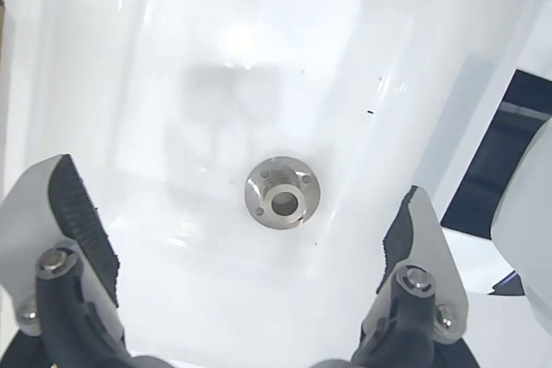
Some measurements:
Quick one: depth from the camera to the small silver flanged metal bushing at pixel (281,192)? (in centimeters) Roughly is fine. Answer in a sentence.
The small silver flanged metal bushing at pixel (281,192) has a depth from the camera of 23 centimeters.
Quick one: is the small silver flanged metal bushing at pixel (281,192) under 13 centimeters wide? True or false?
true
